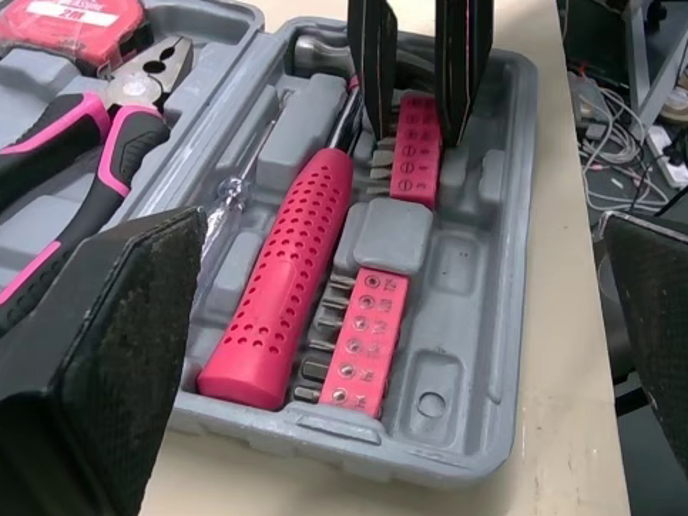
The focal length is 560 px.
Q: Check whether the distance from the camera to the surface at x=267, y=254 is below 10 centimeters. Return JSON.
A: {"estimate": false}
Q: Roughly how much farther back than the surface at x=83, y=278 is the surface at x=148, y=17? I need it in cm. Round it. Return JSON.
A: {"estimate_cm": 21}
Q: The surface at x=154, y=110 farther than the surface at x=570, y=495 by? I need it in cm. Round it. Return JSON.
A: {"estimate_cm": 8}
